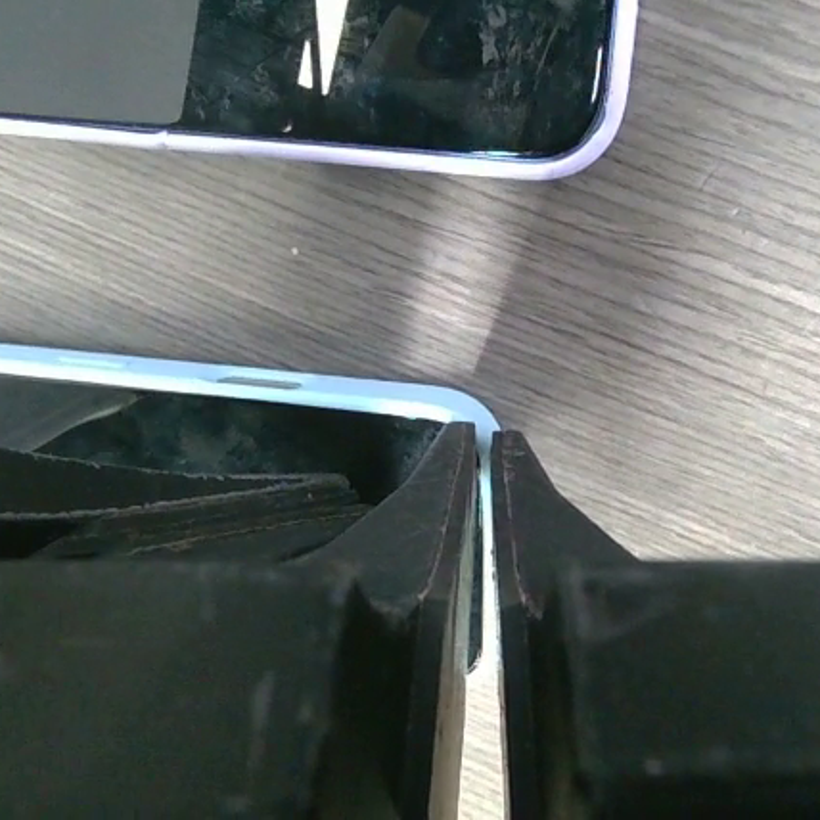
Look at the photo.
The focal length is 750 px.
Q1. Which side of the fingers is the phone located at (430,35) on, and how far over?
A1. 0.3 in left

Q2. Is the gripper going to be short of the phone located at (430,35) even after moving 2 in in the direction it points? True or false?
A2. false

